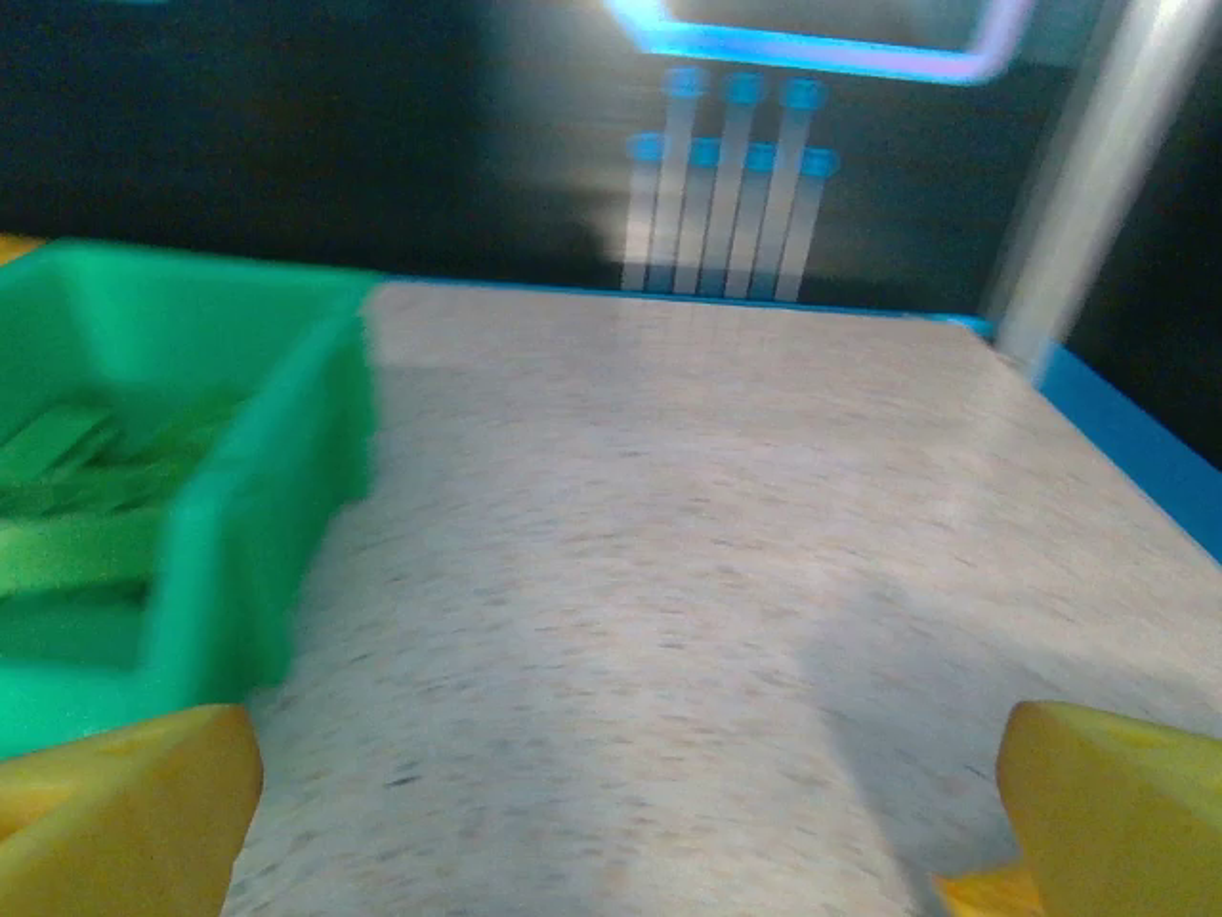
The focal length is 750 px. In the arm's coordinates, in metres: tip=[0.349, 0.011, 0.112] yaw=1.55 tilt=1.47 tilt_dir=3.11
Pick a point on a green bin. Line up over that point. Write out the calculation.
Green bin: at (146, 333)
Spot straight below the gripper: below the picture
Error right in the picture ~ -0.174 m
Error up in the picture ~ 0.199 m
Picture right, in the arm's axes = (cos(yaw), sin(yaw)) = (cos(1.55), sin(1.55)) = (0.021, 1.000)
Picture up, in the arm's axes = (-sin(yaw), cos(yaw)) = (-1.000, 0.021)
Move = error right * picture right + error up * picture up = -0.174 * (0.021, 1.000) + 0.199 * (-1.000, 0.021) = (-0.203, -0.170) m
Target = tip + move = (0.349, 0.011) + (-0.203, -0.170) = (0.146, -0.159) m
Length of the move = sqrt((-0.203)**2 + (-0.170)**2) = 0.265 m
Lined up to begin with (within 0.02 m)? 0.265 >= 0.02, so no
